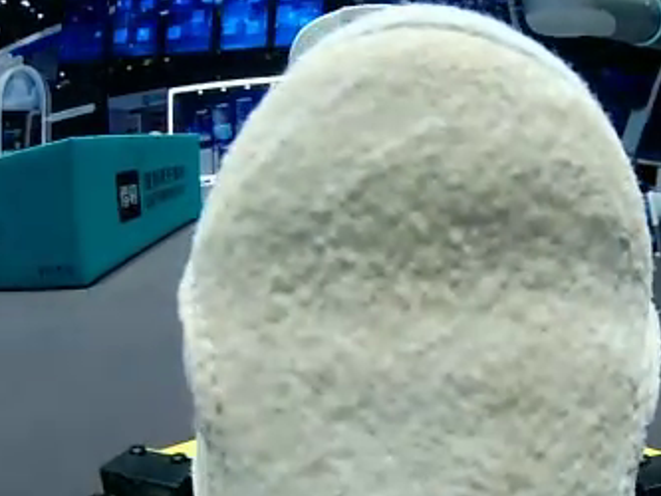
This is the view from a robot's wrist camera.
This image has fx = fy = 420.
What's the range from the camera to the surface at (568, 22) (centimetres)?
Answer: 38.9 cm
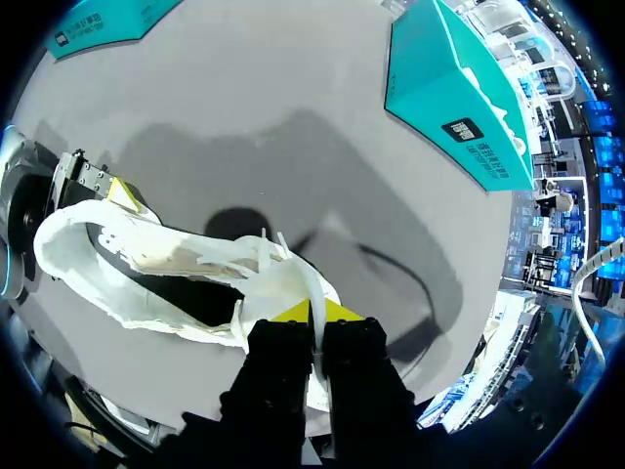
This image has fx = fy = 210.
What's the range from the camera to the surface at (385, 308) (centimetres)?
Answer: 27.3 cm
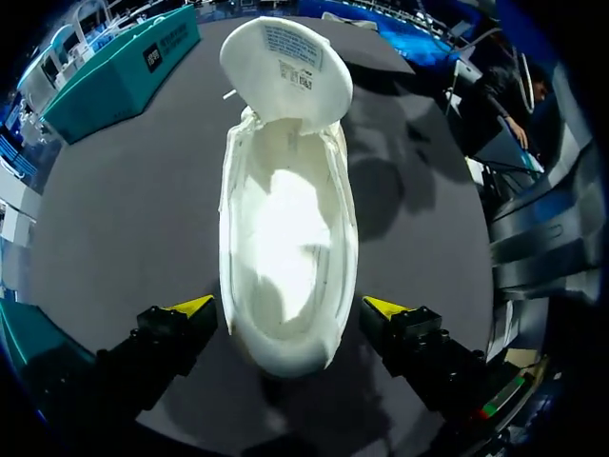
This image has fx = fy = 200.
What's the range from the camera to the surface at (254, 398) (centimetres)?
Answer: 14.9 cm
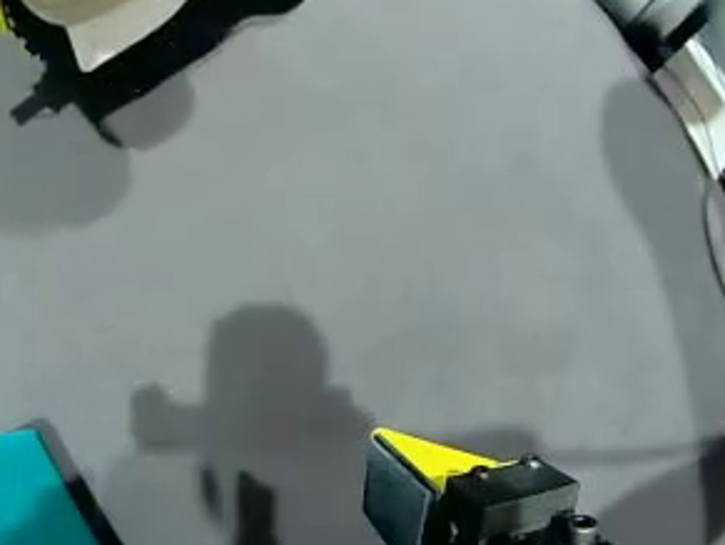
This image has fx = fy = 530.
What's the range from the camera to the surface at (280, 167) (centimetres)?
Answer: 34.0 cm
